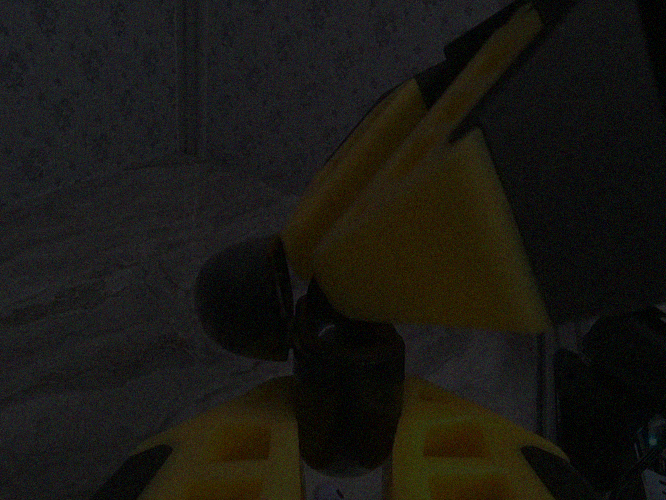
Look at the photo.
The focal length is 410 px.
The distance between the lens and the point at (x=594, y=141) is 0.05 m.
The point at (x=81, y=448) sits 0.31 m from the camera.
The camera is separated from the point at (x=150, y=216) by 0.60 m.
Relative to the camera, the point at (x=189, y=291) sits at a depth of 0.48 m.
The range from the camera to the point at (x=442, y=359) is 0.46 m.
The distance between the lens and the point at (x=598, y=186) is 0.05 m.
